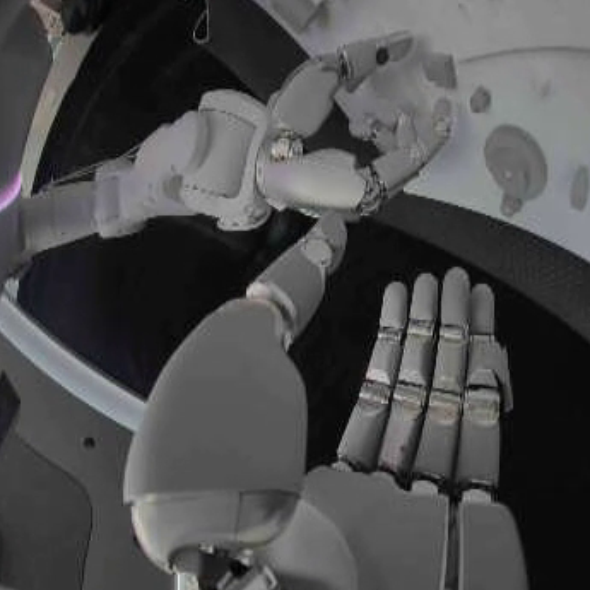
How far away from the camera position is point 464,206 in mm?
278

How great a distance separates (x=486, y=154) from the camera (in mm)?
159

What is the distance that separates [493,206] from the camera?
215 millimetres

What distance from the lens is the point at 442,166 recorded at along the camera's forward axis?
0.853 ft

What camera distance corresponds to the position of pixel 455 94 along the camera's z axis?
0.156 metres

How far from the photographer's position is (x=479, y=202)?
23.9 cm

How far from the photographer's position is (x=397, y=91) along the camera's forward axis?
210 millimetres

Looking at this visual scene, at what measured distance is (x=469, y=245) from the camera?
1.169 ft

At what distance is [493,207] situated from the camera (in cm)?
21.8
